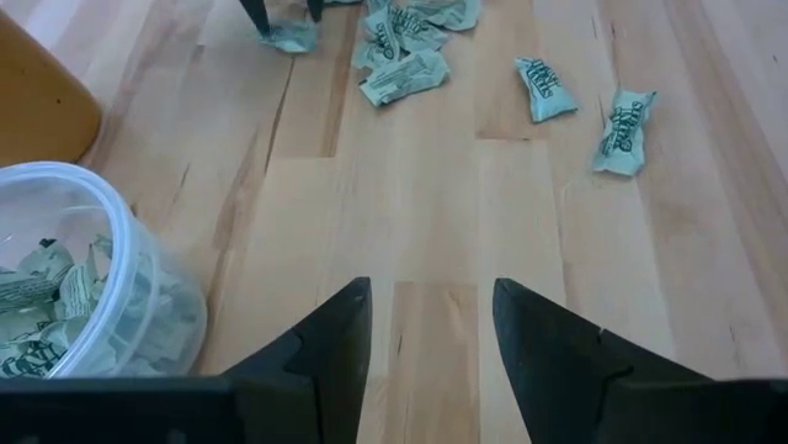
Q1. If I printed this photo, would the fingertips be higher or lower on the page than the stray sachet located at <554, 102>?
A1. lower

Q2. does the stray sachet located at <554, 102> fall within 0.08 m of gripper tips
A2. no

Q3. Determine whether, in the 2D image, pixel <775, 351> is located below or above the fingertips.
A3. below

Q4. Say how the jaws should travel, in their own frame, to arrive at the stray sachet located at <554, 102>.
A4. right 0.085 m, up 0.043 m, forward 0.158 m

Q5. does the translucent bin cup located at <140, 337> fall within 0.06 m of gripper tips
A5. no

